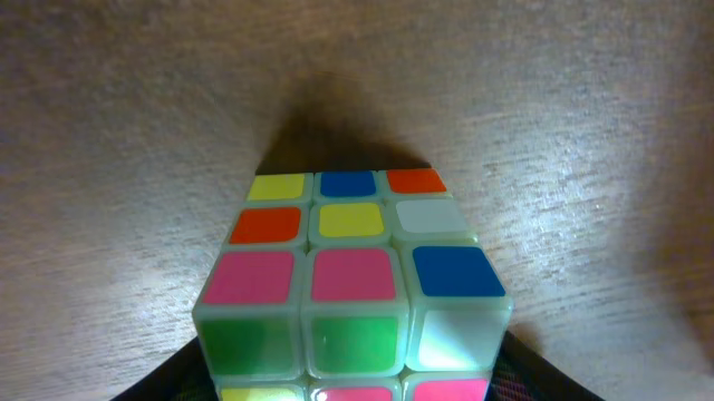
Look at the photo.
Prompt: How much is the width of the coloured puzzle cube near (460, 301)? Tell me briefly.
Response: 0.018m

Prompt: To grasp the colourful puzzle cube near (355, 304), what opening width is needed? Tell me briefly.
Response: Around 0.018m, I'd say.

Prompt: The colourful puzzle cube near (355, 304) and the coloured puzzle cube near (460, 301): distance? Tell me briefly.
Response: My estimate is 0.018m.

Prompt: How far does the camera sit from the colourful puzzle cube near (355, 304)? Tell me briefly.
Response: Its depth is about 0.062m.

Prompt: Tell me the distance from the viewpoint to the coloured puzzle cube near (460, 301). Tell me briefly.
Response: Close to 0.062m.

